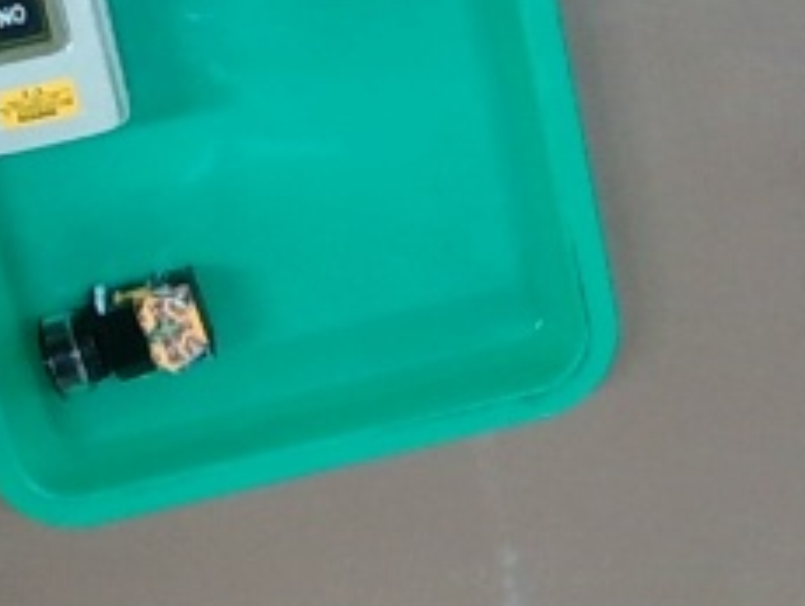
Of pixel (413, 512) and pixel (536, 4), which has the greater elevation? Pixel (536, 4)
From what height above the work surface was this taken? Approximately 539 mm
